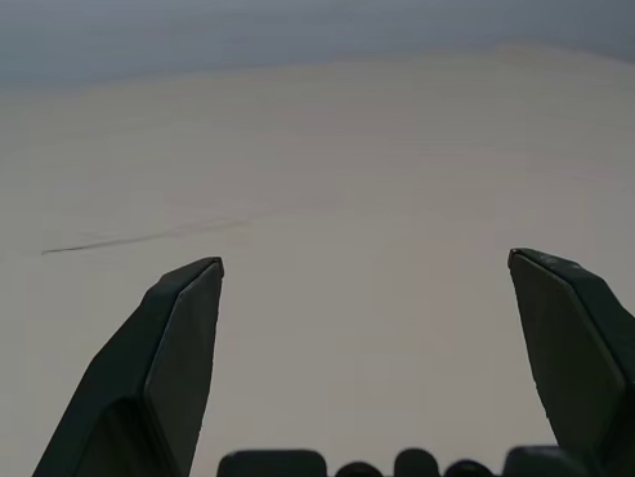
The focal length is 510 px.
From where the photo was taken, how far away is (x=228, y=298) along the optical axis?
1.165ft

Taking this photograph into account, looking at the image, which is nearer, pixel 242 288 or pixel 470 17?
pixel 242 288

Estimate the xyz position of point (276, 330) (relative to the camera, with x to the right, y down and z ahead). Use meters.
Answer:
(-0.026, 0.059, 0.324)

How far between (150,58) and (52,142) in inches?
11.99

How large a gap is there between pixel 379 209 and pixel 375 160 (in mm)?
113

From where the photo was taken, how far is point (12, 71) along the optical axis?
0.852m

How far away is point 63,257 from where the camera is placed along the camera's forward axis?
40.6cm

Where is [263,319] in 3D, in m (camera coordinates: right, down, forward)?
(-0.035, 0.053, 0.335)

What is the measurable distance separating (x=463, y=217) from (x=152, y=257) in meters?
0.264

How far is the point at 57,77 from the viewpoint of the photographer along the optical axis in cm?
86.6

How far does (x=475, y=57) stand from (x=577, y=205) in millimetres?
598

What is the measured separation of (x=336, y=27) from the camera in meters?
0.905

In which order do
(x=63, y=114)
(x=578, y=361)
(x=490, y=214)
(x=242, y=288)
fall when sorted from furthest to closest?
(x=63, y=114), (x=490, y=214), (x=242, y=288), (x=578, y=361)

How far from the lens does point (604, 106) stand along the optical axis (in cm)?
69.7

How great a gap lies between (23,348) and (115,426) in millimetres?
288

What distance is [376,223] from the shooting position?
0.438 metres

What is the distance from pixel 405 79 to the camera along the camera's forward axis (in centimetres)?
84.1

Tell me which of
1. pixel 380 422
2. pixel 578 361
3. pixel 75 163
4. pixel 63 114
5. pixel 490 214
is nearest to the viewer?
pixel 578 361

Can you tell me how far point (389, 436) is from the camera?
0.252 meters

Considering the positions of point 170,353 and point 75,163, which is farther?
point 75,163

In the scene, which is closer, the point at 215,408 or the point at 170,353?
the point at 170,353

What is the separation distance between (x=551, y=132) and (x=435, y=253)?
0.330 m

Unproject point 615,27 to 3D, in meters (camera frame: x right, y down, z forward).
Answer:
(0.575, -0.407, 0.965)
